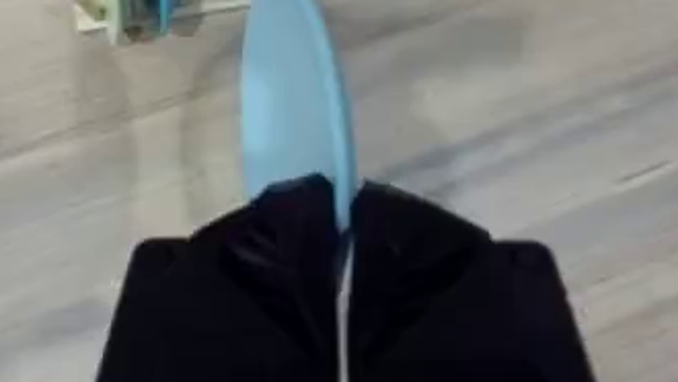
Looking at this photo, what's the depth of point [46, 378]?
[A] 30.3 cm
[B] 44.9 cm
B
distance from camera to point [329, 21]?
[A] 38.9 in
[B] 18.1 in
B
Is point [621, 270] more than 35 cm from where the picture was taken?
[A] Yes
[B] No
A
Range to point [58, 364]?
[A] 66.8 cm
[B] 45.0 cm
B
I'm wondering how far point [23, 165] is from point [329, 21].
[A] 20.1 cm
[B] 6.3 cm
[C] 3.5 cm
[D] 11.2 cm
A
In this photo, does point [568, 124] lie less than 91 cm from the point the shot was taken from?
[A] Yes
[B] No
A
